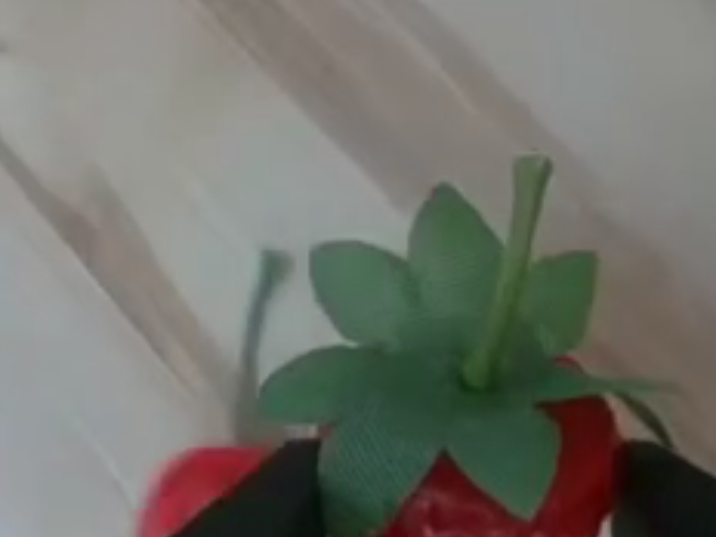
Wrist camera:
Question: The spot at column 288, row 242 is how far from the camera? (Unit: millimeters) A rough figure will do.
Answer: 153 millimetres

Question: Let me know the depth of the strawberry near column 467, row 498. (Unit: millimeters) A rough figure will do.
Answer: 92 millimetres

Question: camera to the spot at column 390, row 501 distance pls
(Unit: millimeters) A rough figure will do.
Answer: 93 millimetres

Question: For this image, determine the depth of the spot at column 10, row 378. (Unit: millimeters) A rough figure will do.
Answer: 184 millimetres

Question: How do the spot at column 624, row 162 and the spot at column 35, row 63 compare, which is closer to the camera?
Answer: the spot at column 624, row 162

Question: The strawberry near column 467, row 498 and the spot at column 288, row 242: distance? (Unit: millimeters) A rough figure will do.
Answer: 69 millimetres

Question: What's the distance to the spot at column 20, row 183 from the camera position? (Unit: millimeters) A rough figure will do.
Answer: 180 millimetres

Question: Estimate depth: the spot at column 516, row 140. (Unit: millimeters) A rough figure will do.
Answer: 135 millimetres

